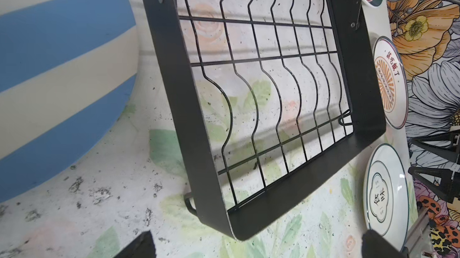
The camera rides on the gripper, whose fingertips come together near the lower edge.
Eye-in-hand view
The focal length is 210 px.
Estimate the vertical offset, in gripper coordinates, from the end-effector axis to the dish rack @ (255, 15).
83 mm up
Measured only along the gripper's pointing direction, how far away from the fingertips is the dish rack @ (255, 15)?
218 mm
